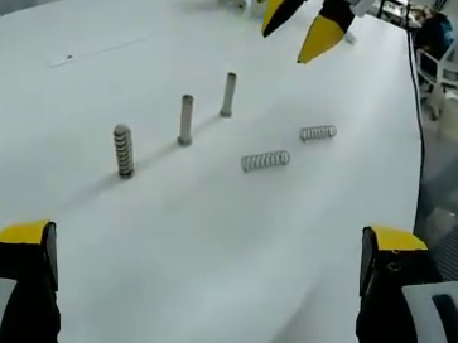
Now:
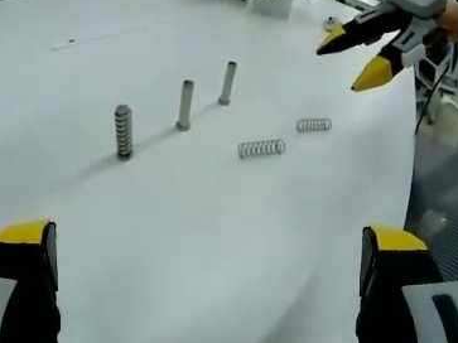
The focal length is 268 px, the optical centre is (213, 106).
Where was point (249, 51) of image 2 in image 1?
[248, 59]
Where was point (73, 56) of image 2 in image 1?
[72, 72]
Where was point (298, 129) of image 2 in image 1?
[302, 138]
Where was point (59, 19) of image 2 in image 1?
[57, 35]
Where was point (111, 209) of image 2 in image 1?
[115, 230]
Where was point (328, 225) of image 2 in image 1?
[336, 235]
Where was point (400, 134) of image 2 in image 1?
[406, 136]
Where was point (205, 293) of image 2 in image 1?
[212, 311]
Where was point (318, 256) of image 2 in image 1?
[326, 268]
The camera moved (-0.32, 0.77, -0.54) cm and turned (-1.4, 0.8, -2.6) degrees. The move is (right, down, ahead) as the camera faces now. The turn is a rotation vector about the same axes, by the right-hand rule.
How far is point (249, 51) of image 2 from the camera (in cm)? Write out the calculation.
Same point in image 1: (248, 59)
Lens distortion: small
Corrected for the turn = (248, 59) rotated by (1.4, -0.8, 2.6) degrees = (247, 54)
Shift in y = 54 − 51 = 3 px, too small to triangulate
Depth by eye ≈ 53.4 cm
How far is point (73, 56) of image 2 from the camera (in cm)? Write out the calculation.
Same point in image 1: (72, 72)
Lens distortion: too large to triangulate
Depth by eye ≈ 40.5 cm
